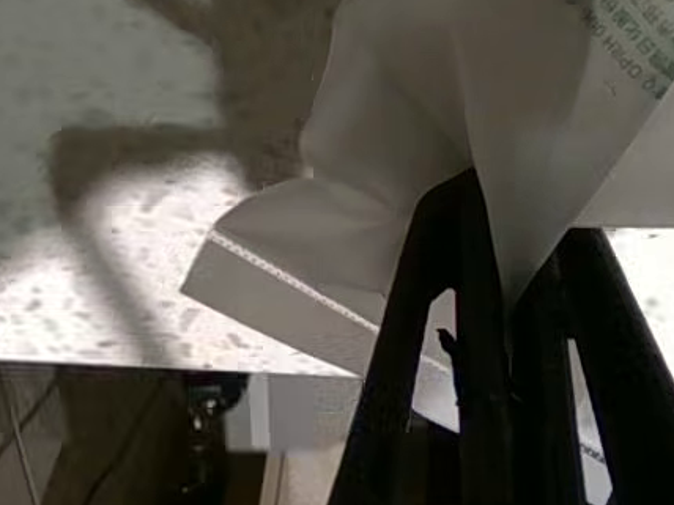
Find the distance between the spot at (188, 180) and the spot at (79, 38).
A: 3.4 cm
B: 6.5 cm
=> A
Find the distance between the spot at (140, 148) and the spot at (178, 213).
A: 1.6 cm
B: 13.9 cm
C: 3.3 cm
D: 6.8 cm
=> A
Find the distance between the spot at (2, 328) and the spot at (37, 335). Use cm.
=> 0.7 cm
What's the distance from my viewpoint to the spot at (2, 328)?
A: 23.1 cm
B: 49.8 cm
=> A
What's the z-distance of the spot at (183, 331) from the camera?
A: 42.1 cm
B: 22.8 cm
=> B
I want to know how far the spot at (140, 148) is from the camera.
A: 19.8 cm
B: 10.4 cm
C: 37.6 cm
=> A
